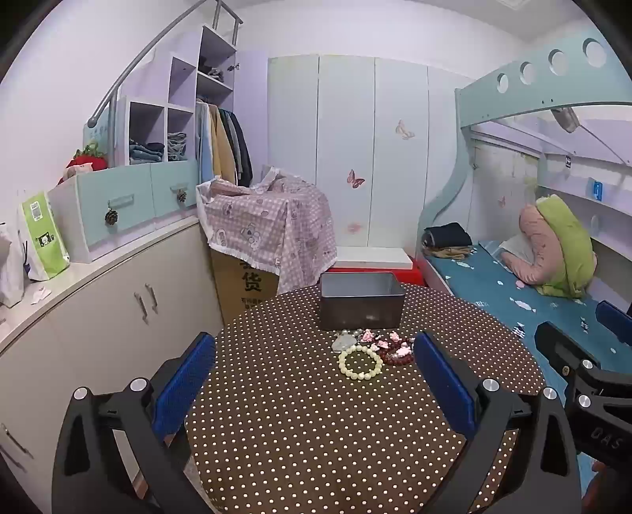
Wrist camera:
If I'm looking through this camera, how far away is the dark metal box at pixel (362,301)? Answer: ~1.3 ft
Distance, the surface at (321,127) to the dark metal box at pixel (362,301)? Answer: ~5.1 ft
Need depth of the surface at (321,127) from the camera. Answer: ~5.0 ft
